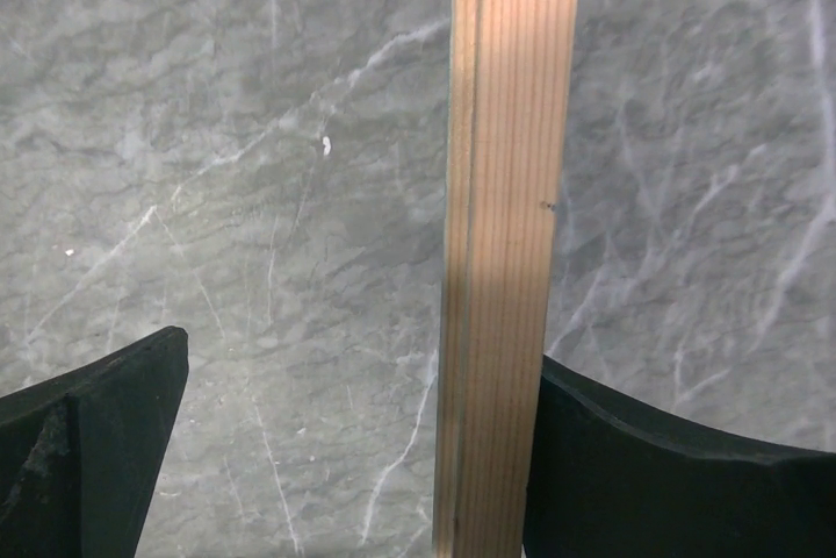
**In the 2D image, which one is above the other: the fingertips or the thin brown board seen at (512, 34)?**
The thin brown board seen at (512, 34)

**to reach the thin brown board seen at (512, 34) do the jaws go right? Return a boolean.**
True

